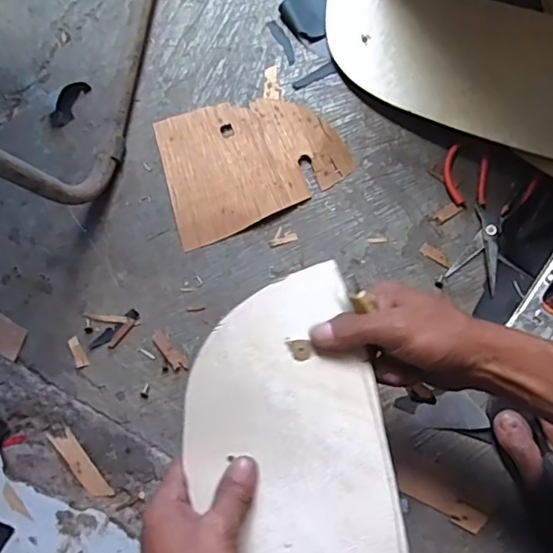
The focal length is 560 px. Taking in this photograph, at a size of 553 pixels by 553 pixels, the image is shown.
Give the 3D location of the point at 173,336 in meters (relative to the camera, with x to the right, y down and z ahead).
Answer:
(-0.111, 0.065, 0.611)

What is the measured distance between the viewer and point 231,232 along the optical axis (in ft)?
2.044

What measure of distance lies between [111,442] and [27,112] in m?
0.395

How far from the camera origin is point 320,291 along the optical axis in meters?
0.416

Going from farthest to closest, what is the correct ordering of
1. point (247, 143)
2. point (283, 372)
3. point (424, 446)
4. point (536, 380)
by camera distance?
point (247, 143)
point (424, 446)
point (283, 372)
point (536, 380)

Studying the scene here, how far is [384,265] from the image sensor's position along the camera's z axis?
60.5 centimetres

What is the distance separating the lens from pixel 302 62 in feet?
2.152

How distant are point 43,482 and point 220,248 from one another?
30.3 centimetres

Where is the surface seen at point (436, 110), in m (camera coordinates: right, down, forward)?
(0.174, -0.180, 0.601)

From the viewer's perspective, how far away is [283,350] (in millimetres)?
415

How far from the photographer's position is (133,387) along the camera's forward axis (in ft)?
1.985

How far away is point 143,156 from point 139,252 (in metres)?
0.115

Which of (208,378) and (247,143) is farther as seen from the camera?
(247,143)

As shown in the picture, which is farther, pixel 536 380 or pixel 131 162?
pixel 131 162

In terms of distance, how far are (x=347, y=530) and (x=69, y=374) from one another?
0.353m

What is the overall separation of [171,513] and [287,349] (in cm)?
13.7

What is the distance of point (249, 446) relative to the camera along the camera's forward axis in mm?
413

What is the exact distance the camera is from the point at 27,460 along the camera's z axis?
59.1 cm

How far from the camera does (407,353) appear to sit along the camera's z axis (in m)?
0.384

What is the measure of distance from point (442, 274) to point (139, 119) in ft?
1.279

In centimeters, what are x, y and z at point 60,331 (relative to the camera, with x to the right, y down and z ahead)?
(-23.6, 6.0, 62.3)

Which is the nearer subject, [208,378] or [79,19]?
[208,378]

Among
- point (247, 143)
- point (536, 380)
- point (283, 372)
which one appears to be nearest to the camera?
point (536, 380)
